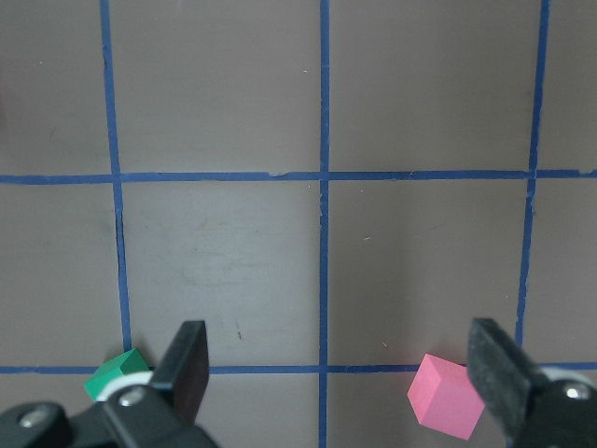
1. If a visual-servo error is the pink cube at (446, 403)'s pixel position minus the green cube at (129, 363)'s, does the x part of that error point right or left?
right
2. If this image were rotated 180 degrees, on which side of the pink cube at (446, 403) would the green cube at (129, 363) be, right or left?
right
